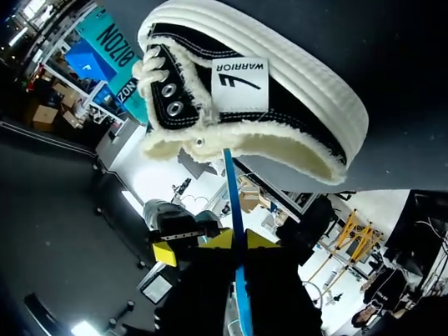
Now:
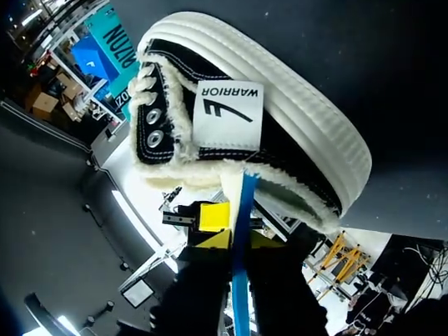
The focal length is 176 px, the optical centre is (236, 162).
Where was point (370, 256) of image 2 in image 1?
[383, 233]
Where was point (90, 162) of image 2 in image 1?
[97, 167]
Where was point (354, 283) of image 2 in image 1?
[369, 261]
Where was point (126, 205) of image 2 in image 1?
[137, 204]
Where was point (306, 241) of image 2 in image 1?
[318, 221]
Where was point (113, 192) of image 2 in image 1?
[123, 192]
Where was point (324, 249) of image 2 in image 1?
[337, 229]
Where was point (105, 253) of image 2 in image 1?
[121, 253]
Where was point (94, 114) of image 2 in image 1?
[95, 118]
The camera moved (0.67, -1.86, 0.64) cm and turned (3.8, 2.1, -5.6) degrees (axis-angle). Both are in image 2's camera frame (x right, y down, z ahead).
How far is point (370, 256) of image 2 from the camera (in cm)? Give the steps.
Same point in image 1: (383, 233)
Lens distortion: too large to triangulate
Depth by eye ~ 192.6 cm
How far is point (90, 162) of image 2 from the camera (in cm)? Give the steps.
Same point in image 1: (97, 167)
Lens distortion: too large to triangulate
Depth by eye ~ 261.2 cm
